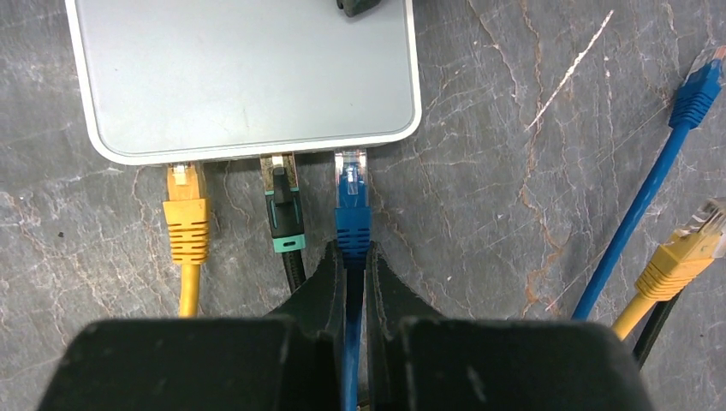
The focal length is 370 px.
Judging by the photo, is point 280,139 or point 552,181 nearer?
point 280,139

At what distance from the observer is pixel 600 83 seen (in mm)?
173

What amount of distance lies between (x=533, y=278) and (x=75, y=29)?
0.20m

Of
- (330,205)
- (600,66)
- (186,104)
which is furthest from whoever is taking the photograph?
(600,66)

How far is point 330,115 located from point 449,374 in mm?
104

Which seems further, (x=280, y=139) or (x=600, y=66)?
(x=600, y=66)

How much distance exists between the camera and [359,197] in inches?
5.19

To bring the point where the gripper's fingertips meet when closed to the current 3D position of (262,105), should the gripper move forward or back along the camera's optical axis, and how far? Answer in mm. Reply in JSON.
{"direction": "back", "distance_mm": 30}

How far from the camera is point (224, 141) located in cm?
11.9

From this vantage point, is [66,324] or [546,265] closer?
[66,324]

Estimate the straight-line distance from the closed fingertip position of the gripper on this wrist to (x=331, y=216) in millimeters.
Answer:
18

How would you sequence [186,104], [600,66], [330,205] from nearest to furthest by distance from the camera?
[186,104] < [330,205] < [600,66]

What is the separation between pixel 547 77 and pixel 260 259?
149 mm

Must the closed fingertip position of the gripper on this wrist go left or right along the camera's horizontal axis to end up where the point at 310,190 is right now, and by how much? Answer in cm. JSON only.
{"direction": "left", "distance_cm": 1.9}

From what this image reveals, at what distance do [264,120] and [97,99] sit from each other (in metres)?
0.05

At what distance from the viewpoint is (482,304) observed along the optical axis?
174mm

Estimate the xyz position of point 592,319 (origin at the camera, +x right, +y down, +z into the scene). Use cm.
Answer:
(12.1, 5.9, 19.1)

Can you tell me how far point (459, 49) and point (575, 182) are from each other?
8.6 cm

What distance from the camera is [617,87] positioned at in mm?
176

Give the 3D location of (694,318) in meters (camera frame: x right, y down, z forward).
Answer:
(0.189, 0.063, 0.208)

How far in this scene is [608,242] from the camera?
0.19 meters

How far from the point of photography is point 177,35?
0.11m

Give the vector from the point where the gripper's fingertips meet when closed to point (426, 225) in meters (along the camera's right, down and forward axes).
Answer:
(0.030, -0.009, 0.013)

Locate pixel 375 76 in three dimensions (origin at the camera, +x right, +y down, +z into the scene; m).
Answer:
(0.005, -0.044, 0.124)

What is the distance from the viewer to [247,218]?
145 millimetres

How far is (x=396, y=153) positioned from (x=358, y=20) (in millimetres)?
54

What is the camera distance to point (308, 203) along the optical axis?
14.9cm
